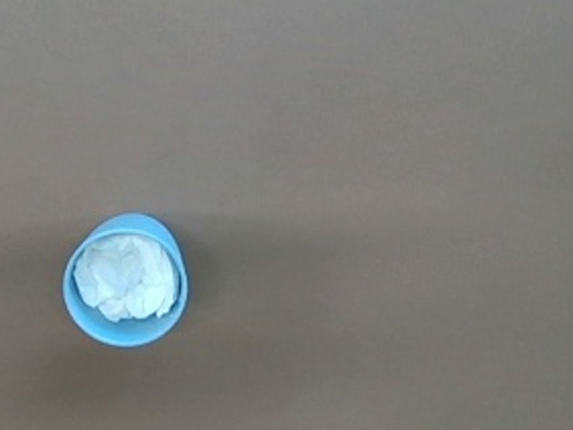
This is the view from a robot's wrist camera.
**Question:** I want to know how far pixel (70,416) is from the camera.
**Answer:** 61.3 cm.

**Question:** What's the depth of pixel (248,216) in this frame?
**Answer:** 59.8 cm.

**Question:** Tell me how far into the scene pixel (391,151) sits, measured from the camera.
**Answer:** 60.3 cm.

